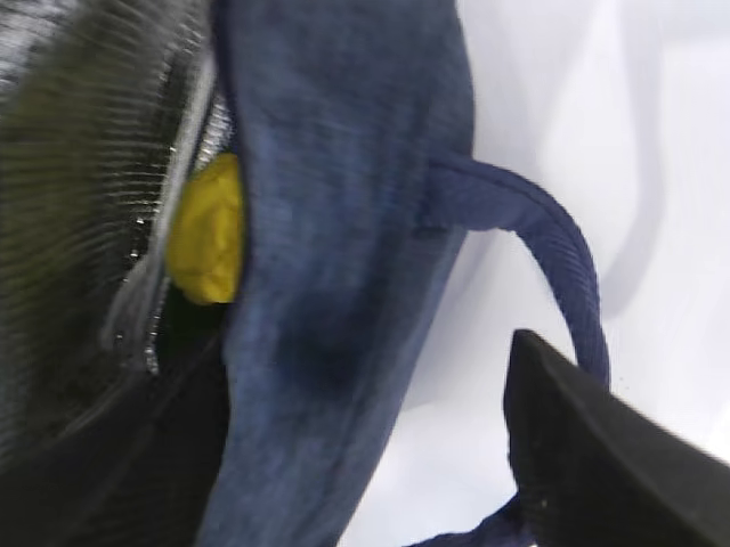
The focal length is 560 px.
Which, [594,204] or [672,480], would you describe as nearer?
[672,480]

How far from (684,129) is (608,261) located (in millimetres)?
72

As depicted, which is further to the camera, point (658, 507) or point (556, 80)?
point (556, 80)

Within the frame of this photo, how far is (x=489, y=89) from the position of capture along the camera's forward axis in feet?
1.03

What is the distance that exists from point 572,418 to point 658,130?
0.24 m

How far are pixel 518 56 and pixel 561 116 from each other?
43mm

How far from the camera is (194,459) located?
0.10m

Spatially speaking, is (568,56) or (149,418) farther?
(568,56)

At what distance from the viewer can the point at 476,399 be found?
30.5cm

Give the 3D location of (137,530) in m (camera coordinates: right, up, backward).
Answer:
(-0.031, -0.037, -0.075)

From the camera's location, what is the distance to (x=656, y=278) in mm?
271

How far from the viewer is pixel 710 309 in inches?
10.25

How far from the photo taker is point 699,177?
0.876 feet

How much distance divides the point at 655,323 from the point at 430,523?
0.16 m

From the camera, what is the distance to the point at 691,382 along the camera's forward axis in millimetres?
261

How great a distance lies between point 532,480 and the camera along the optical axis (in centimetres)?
10.3

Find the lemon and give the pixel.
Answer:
(208, 244)

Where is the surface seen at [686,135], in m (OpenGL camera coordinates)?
(0.153, 0.057, -0.271)
